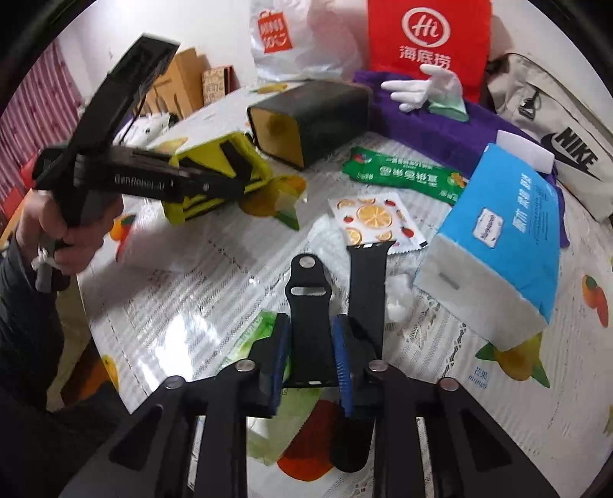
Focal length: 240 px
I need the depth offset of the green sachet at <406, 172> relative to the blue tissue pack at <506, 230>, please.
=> ~10.8 cm
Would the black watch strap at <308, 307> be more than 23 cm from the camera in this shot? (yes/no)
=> no
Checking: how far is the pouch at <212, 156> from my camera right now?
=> ~19.7 cm
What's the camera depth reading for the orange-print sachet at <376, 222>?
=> ~18.1 cm
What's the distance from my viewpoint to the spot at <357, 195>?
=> ~19.9 cm
